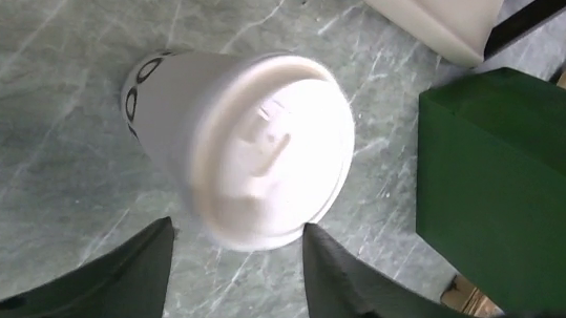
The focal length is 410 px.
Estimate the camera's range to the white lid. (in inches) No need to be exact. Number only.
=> 6
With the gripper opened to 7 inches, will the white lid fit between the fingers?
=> Yes.
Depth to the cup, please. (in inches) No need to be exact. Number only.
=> 6
